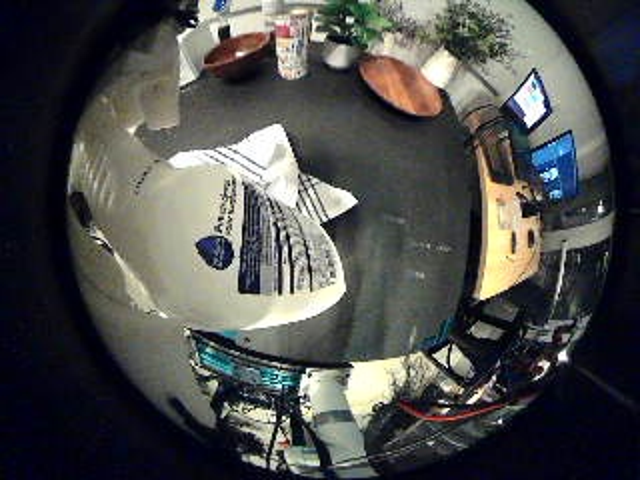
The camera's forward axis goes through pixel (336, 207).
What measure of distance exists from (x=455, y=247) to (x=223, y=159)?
501mm

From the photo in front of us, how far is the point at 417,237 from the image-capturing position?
29.1 cm

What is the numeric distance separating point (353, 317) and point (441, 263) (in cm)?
22.9

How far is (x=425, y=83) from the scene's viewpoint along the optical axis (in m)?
0.354

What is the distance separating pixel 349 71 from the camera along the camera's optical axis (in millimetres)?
345

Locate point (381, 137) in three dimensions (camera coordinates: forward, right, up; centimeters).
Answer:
(31.6, 9.2, 15.0)

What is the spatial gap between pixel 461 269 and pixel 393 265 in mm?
221

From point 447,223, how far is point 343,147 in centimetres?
29.9

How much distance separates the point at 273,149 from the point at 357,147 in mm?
173

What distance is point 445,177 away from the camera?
0.336 meters

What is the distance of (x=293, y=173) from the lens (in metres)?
0.205

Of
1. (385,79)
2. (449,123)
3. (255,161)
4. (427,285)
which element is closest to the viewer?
(255,161)

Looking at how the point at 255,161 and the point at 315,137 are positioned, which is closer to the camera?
the point at 255,161

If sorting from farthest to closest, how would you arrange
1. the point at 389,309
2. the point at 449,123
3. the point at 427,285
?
the point at 449,123 → the point at 427,285 → the point at 389,309

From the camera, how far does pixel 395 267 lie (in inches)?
10.68

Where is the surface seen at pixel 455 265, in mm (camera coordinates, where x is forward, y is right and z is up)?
(301, 287, -154)

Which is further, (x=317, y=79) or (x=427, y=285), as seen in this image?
(x=317, y=79)

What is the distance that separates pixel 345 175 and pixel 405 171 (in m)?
0.138

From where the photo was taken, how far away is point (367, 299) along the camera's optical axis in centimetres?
25.1

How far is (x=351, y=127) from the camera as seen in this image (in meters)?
0.306

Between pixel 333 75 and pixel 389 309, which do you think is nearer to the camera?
pixel 389 309

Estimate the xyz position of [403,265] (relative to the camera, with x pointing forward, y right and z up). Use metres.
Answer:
(0.275, 0.126, -0.123)

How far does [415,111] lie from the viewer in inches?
12.27
